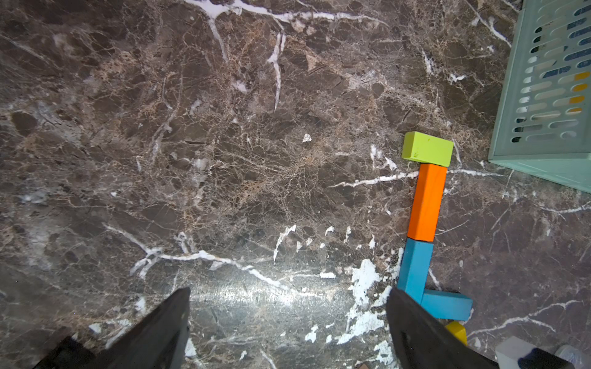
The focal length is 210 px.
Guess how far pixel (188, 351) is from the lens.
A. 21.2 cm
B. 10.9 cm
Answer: A
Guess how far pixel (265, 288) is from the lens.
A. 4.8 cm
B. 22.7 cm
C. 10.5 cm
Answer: B
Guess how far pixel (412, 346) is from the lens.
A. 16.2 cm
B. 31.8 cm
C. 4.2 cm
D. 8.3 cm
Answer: D
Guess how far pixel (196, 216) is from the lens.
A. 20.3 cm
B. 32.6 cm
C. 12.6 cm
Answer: A
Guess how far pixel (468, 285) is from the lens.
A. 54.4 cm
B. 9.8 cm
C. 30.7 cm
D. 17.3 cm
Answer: C
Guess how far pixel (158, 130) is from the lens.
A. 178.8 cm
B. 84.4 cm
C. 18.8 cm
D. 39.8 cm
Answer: C
